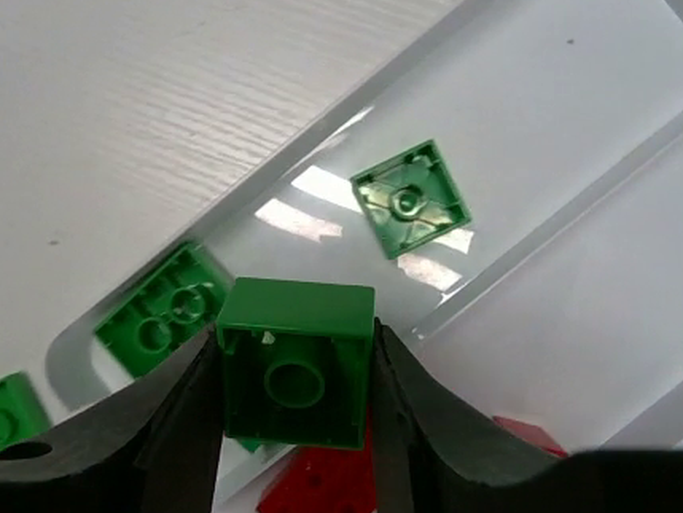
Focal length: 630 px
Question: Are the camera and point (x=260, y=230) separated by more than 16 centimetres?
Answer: yes

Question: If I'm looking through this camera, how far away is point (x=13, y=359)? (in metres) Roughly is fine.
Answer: Somewhere near 0.25 metres.

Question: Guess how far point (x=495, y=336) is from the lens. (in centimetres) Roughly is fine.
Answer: About 24 centimetres from the camera.

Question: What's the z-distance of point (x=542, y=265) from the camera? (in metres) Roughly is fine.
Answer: Estimated at 0.24 metres.

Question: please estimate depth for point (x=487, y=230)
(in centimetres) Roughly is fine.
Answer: The camera is 24 centimetres from point (x=487, y=230).

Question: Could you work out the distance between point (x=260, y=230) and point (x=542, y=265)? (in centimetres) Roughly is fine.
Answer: Looks like 11 centimetres.

